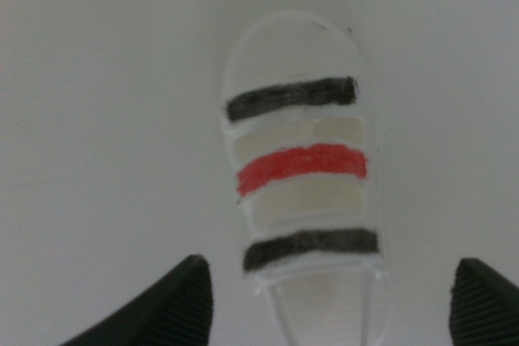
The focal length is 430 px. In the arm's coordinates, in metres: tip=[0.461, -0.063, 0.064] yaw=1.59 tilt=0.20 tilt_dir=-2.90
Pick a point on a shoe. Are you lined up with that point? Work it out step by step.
Shoe: at (303, 183)
Where the gripper would land: (328, 246)
Gap right in the image: about -0.010 m
Gap up in the image: about 0.022 m
Image right, in the arm's axes = (cos(yaw), sin(yaw)) = (cos(1.59), sin(1.59)) = (-0.019, 1.000)
Image up, in the arm's axes = (-sin(yaw), cos(yaw)) = (-1.000, -0.019)
Move = gap right * image right + gap up * image up = -0.010 * (-0.019, 1.000) + 0.022 * (-1.000, -0.019) = (-0.022, -0.010) m
Goal = tip + move = (0.461, -0.063) + (-0.022, -0.010) = (0.439, -0.073) m
Distance to move = sqrt((-0.022)^2 + (-0.010)^2) = 0.024 m
Lined up (within 0.02 m)? 0.024 >= 0.02, so no
